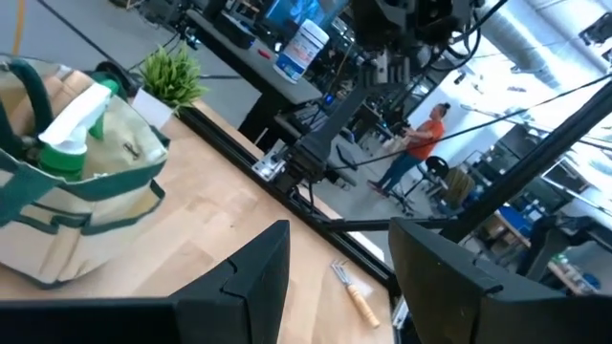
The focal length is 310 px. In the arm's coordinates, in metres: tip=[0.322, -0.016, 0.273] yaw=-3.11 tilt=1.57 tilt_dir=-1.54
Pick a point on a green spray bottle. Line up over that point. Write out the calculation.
Green spray bottle: at (66, 134)
Going straight down, the gripper lands: below the picture
Offset right in the picture ~ -0.158 m
Offset up in the picture ~ 0.145 m
Picture right, in the arm's axes = (cos(yaw), sin(yaw)) = (cos(-3.11), sin(-3.11)) = (-1.000, -0.032)
Picture up, in the arm's axes = (-sin(yaw), cos(yaw)) = (0.032, -1.000)
Move = offset right * picture right + offset up * picture up = -0.158 * (-1.000, -0.032) + 0.145 * (0.032, -1.000) = (0.163, -0.140) m
Goal = tip + move = (0.322, -0.016) + (0.163, -0.140) = (0.485, -0.156) m
Length of the move = sqrt(0.163**2 + (-0.140)**2) = 0.215 m
Lined up before moving (within 0.02 m)? 0.215 >= 0.02, so no
